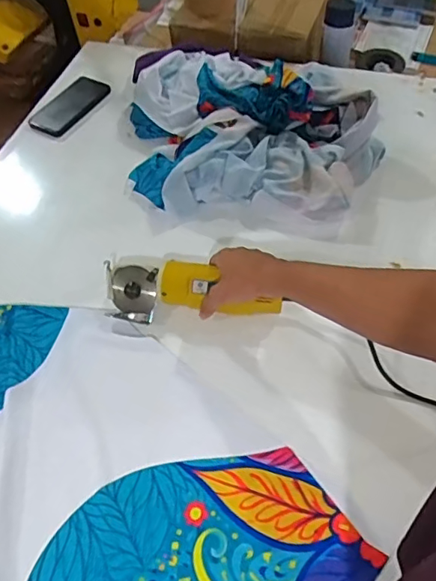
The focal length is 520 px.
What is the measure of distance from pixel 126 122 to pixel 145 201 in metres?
0.221

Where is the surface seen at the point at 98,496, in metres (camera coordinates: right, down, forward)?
(-0.135, 0.233, 0.608)

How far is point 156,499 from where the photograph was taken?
23.63 inches

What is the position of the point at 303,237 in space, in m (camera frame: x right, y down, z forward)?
(0.130, -0.081, 0.794)

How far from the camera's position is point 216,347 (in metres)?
0.699

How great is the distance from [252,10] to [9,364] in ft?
3.047

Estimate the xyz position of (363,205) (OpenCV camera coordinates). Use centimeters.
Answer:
(22.2, -13.0, 78.5)

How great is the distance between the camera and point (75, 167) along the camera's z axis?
944 mm

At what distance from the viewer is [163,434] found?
66.1 centimetres

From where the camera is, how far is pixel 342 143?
0.819 meters

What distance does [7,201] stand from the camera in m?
0.943

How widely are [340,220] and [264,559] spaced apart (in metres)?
0.474

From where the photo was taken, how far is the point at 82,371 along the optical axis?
0.689m

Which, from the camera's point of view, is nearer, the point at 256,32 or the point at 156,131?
the point at 156,131

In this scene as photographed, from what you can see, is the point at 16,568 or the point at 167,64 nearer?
the point at 16,568

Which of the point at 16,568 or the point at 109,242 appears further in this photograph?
the point at 109,242

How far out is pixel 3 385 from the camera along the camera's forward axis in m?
0.695

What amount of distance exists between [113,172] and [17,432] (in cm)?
46.2

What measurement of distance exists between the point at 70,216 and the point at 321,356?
50.6 centimetres

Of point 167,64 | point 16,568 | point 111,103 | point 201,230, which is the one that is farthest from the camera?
point 111,103

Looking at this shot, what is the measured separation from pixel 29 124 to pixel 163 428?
672 mm

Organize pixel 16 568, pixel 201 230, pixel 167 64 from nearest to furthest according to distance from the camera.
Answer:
pixel 16 568 < pixel 201 230 < pixel 167 64

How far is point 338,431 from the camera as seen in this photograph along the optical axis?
61.7cm
